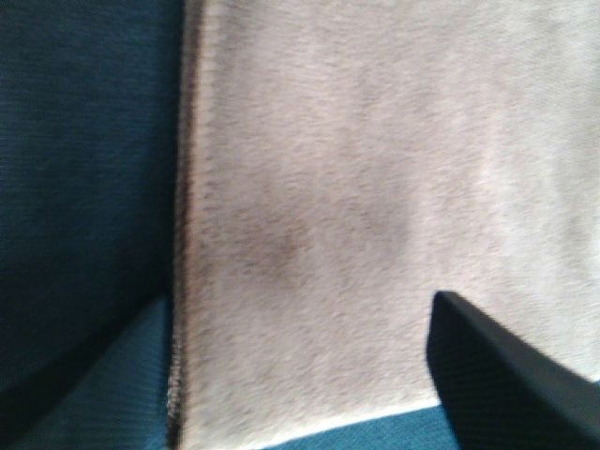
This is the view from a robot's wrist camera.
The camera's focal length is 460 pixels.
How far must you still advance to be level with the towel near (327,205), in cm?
around 1.9 centimeters

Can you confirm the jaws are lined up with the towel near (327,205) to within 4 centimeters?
yes

